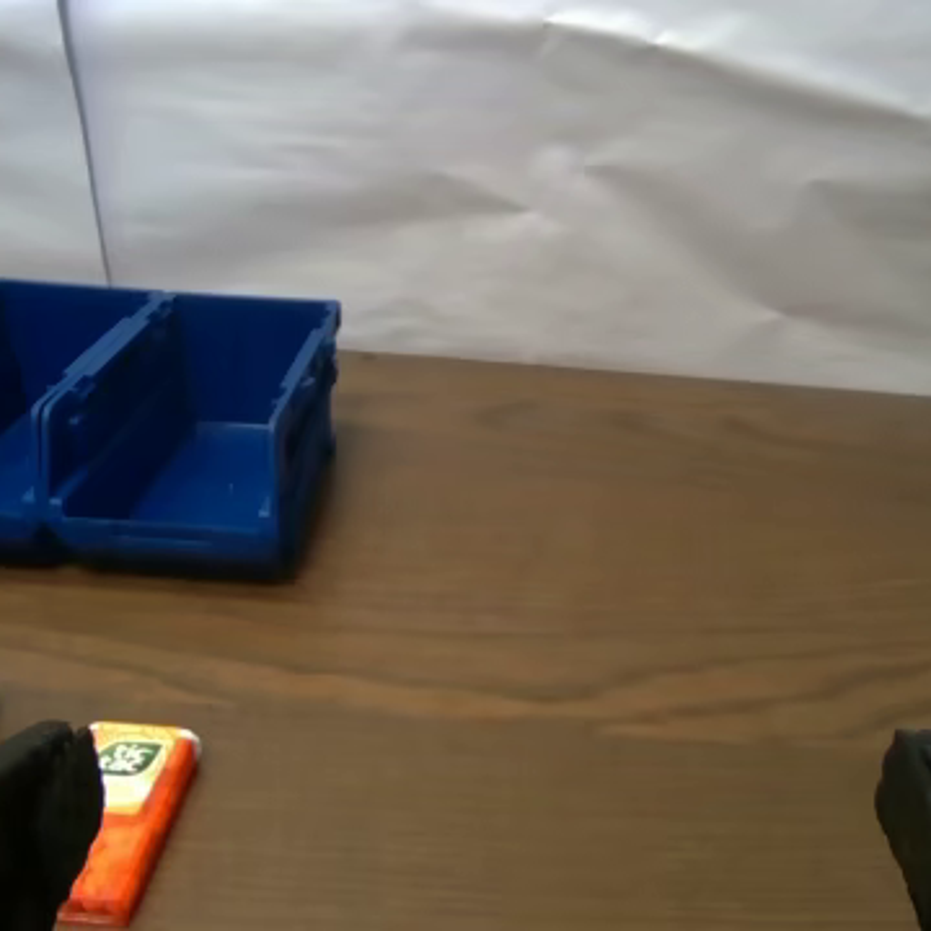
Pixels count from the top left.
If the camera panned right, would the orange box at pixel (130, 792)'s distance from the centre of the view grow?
yes

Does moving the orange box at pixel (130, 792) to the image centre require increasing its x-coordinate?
yes

